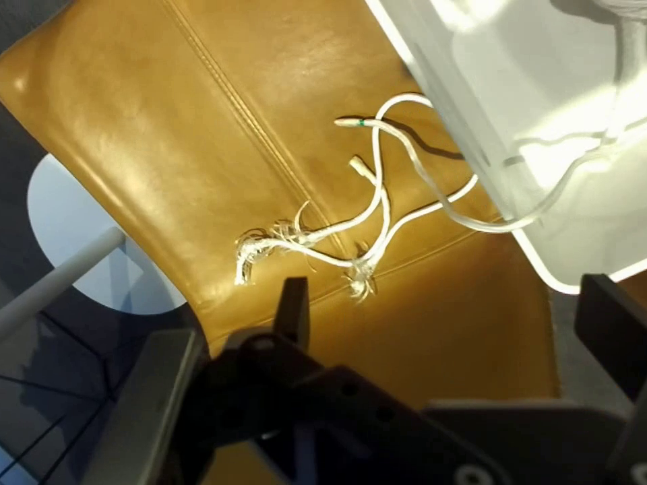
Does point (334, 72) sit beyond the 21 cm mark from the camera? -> Yes.
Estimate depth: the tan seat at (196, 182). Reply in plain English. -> The camera is separated from the tan seat at (196, 182) by 56.5 cm.
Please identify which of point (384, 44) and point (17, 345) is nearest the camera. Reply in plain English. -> Comparing point (384, 44) and point (17, 345), the smaller distance from the camera belongs to point (384, 44).
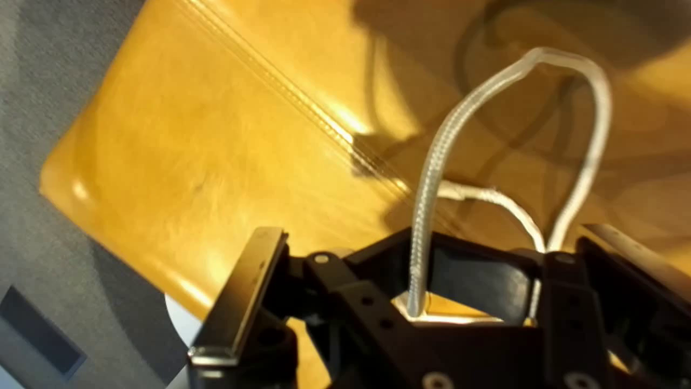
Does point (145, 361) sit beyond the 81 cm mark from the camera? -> Yes.
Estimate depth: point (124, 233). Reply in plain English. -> The camera is separated from point (124, 233) by 34.5 cm.
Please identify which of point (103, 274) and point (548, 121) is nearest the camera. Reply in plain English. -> Comparing point (103, 274) and point (548, 121), the smaller distance from the camera belongs to point (548, 121).
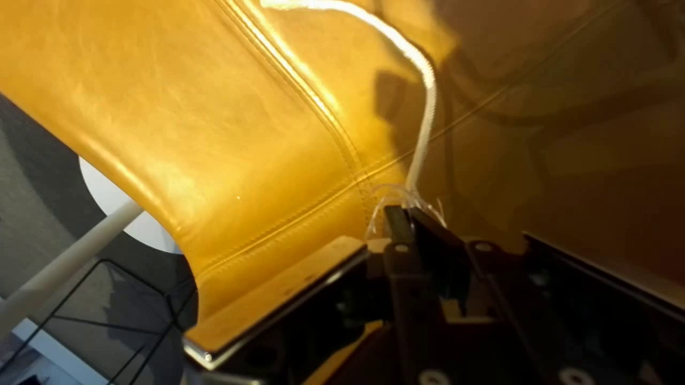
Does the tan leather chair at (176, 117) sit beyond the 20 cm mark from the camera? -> Yes.
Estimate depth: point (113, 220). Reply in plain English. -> The camera is separated from point (113, 220) by 115.0 cm.
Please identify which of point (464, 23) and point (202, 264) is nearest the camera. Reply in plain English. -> Comparing point (464, 23) and point (202, 264), the smaller distance from the camera belongs to point (464, 23).
